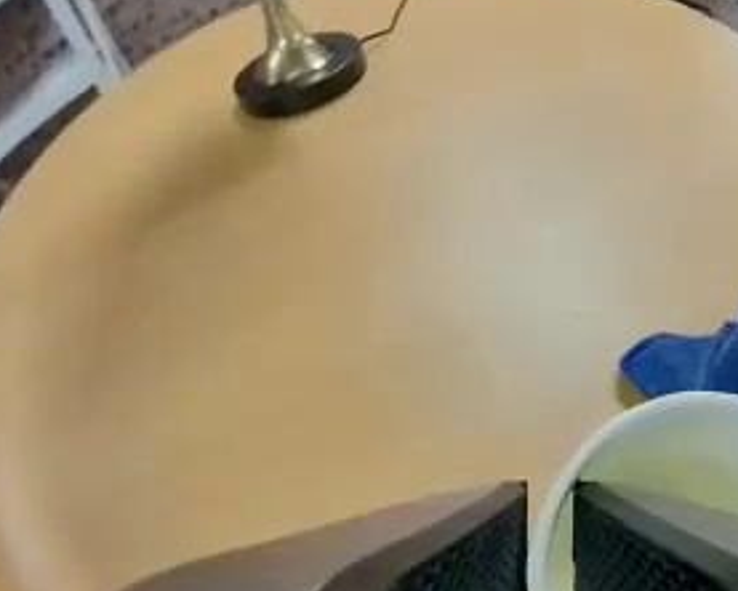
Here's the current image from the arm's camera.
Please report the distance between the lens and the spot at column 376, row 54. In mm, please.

401

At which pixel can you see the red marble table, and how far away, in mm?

no red marble table visible

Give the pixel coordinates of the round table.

column 353, row 267

